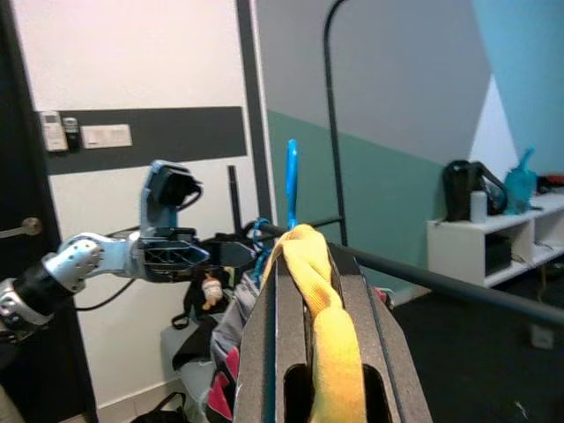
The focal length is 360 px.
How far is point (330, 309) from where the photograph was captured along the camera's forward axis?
0.071 metres

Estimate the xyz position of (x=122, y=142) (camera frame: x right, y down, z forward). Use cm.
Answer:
(-54.5, -21.4, 121.2)

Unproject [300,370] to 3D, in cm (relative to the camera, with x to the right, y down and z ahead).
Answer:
(0.3, 3.0, 6.4)

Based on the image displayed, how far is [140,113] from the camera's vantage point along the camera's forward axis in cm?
122.3

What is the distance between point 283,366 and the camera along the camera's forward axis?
6.3cm

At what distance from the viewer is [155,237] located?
41.6 centimetres

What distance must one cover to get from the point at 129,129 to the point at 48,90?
252 millimetres

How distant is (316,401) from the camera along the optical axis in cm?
6.2

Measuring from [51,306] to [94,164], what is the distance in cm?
88.4

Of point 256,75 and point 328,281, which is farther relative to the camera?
point 256,75

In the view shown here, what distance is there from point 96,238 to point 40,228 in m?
0.940

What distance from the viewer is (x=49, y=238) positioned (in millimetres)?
1176

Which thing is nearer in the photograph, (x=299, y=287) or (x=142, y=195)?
(x=299, y=287)

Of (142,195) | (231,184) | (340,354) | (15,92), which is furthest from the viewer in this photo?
(15,92)

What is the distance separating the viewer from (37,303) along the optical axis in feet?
1.337

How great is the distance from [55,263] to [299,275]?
1.409 feet

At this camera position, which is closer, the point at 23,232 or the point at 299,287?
the point at 299,287

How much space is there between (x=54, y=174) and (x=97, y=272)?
2.924 ft

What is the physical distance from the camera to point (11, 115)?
1090 millimetres

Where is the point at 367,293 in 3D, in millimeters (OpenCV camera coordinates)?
(19, 20, 79)

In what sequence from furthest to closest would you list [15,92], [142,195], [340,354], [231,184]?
1. [15,92]
2. [231,184]
3. [142,195]
4. [340,354]

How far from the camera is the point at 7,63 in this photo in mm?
1067
